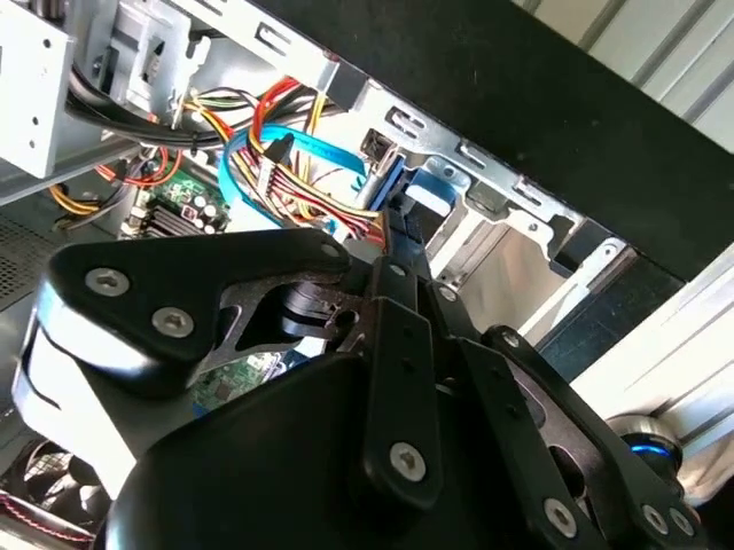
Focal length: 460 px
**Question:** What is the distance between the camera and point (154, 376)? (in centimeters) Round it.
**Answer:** 7 centimeters or so.

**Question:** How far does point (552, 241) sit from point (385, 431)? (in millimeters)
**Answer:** I'd say 116 millimeters.

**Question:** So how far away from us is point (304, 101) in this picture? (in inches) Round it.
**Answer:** It's 9 inches away.

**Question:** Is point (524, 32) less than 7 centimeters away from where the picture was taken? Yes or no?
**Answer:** no

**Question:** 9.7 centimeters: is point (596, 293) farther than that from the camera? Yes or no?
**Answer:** yes

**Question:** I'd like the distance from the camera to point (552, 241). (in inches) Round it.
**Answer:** Close to 6 inches.

